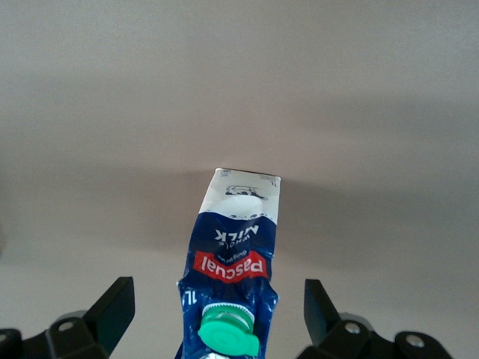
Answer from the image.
Along the direction of approach, how far does the carton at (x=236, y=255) lie ahead of the tips?
~3.0 centimetres
Say the move that gets the fingers lined up with the carton.
0.8 centimetres to the right, then 0.6 centimetres up
